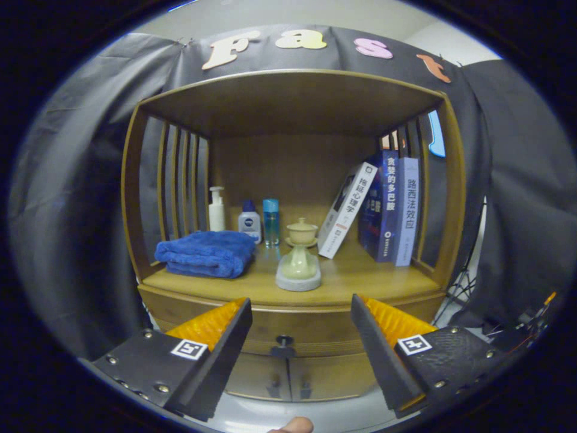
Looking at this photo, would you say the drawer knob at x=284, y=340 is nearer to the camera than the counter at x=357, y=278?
yes

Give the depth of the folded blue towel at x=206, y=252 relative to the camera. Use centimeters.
32.1

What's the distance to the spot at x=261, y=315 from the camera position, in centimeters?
24.6

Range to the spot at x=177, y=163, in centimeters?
40.9

